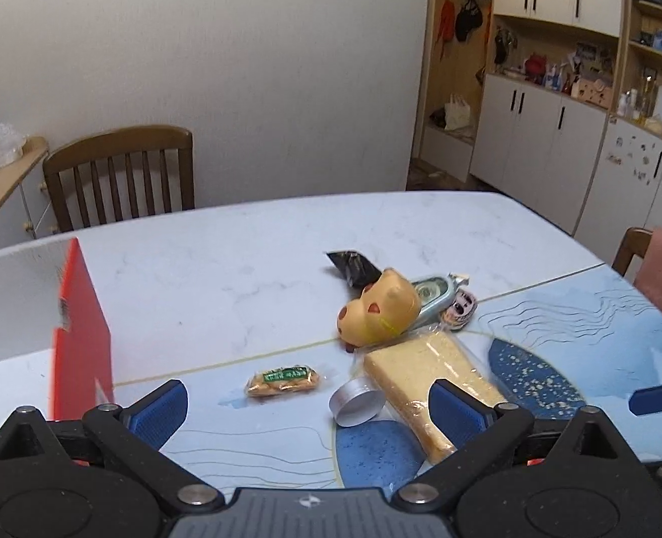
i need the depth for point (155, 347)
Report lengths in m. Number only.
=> 0.308
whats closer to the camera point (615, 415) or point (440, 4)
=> point (615, 415)
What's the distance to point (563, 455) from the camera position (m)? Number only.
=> 0.062
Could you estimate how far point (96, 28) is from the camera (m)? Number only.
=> 0.749
